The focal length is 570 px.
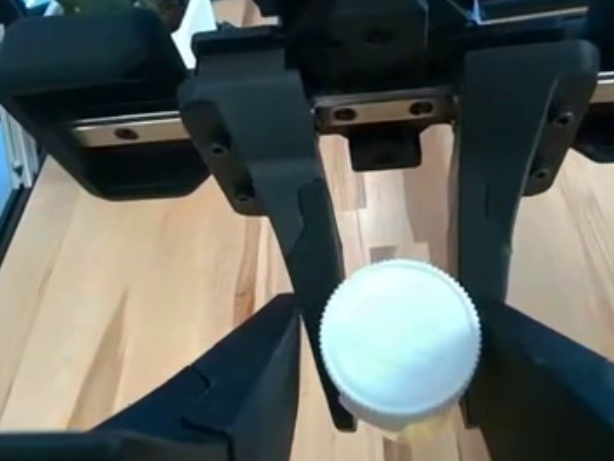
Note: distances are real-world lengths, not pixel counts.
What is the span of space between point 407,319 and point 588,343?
31.9cm

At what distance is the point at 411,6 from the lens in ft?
0.411

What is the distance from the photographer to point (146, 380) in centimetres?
40.1

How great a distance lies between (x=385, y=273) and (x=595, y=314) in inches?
13.01

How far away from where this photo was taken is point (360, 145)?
0.535 feet

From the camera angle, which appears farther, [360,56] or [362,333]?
[360,56]

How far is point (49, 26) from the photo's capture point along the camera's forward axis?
140mm

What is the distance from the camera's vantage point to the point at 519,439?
79 mm

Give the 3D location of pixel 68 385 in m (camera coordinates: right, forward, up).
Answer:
(-0.169, 0.410, -0.110)

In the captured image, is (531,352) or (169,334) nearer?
(531,352)

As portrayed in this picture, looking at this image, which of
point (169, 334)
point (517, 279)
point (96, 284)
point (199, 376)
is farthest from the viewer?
point (96, 284)

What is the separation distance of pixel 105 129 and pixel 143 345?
0.297 meters

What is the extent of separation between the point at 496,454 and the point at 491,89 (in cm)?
7.8

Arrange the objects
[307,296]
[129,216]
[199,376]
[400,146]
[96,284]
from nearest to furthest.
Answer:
[199,376] < [307,296] < [400,146] < [96,284] < [129,216]

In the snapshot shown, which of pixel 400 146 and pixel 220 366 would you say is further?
pixel 400 146

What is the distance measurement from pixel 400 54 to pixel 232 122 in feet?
0.143

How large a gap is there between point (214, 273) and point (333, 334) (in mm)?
366

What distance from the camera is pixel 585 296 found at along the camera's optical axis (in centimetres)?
37.4

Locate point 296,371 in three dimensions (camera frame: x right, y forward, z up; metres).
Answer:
(-0.002, 0.094, -0.023)

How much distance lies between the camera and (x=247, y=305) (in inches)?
16.65

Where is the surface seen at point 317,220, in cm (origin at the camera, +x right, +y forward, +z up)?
(0.3, 13.2, 0.2)

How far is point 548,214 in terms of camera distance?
0.419 meters

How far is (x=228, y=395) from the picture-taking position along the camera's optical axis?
6.6cm
